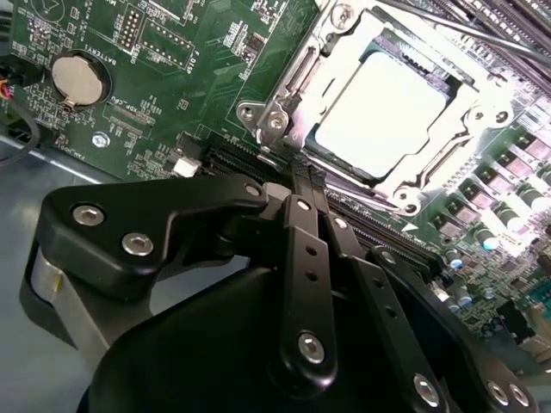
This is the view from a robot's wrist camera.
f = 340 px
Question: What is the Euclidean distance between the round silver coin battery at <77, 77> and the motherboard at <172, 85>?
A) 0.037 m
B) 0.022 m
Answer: A) 0.037 m

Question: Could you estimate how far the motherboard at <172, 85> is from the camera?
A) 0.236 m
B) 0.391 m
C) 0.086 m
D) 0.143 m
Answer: D) 0.143 m

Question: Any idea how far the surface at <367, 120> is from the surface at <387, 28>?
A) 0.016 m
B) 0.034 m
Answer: B) 0.034 m

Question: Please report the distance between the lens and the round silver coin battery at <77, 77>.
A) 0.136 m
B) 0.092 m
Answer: A) 0.136 m

